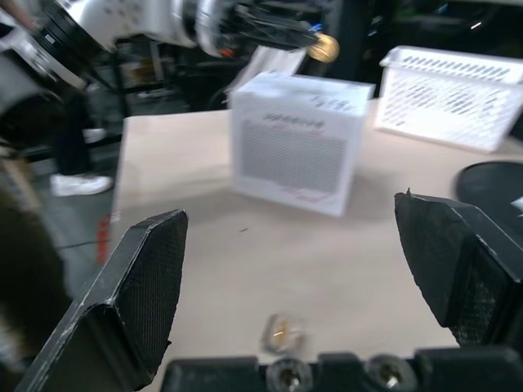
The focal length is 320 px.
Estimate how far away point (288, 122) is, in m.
0.382
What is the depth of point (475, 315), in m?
0.067
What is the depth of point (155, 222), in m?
0.081
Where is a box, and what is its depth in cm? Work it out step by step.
Pixel: (297, 140)
Opposite edges: (231, 123), (356, 152)
Span in pixels = sqrt((356 - 231)**2 + (152 - 123)**2) = 128 px
True span ~ 16.3 cm
Depth = focal length * true span / span in pixels = 320 * 16.3 / 128 = 40.8 cm
